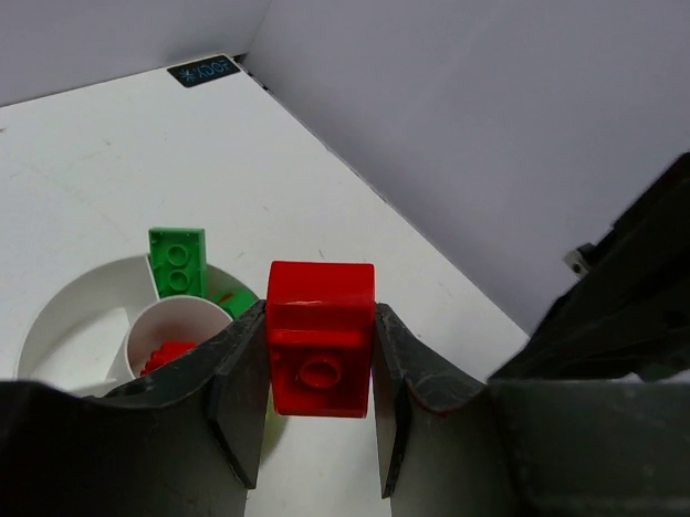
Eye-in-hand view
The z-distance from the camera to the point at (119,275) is 10.3 inches.
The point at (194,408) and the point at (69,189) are 14.7 inches apart.
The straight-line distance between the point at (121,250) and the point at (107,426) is 13.9 inches.
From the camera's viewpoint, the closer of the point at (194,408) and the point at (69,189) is the point at (194,408).
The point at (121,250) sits 14.1 inches from the camera.
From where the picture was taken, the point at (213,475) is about 3.0 inches away.
